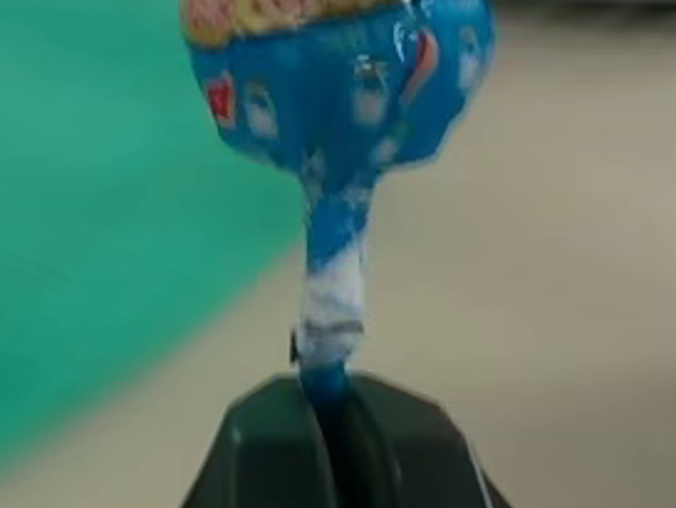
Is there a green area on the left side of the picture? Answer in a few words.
Yes, there is.
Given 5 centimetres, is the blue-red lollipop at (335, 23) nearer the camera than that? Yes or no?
no
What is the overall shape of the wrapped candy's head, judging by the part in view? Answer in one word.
Round
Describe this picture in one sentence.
A dark gripper holds a lollipop in a mostly blue wrapper by its lower end, above a blurry beige surface with a green area on the left.
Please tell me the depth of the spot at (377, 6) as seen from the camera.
10.0 centimetres
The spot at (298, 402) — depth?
8.6 centimetres
